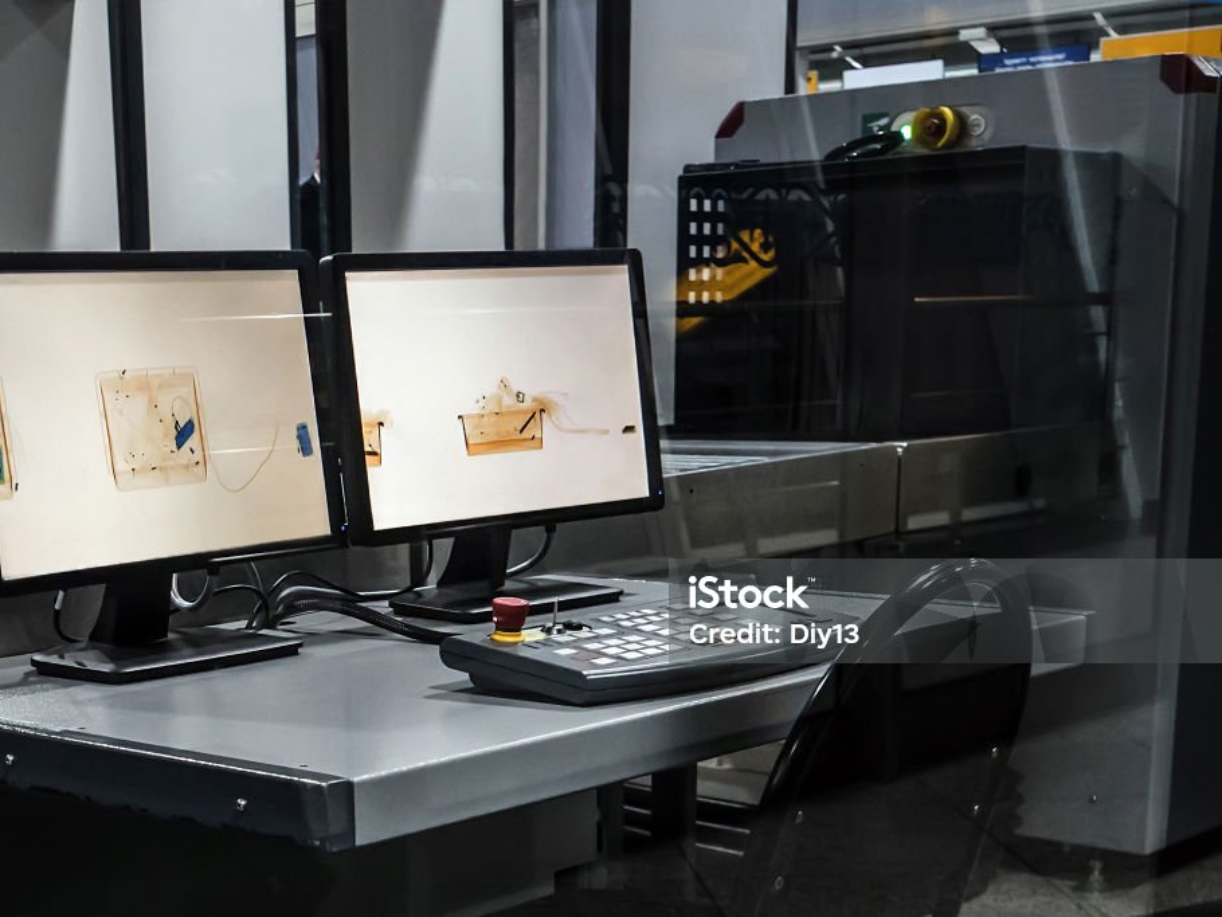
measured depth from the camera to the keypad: 3.02 m
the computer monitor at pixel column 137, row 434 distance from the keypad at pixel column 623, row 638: 0.71 m
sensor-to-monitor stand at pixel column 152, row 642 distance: 3.21 m
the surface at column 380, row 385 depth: 3.39 m
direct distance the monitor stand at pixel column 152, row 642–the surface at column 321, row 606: 0.35 m
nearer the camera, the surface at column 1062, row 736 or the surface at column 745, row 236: The surface at column 1062, row 736
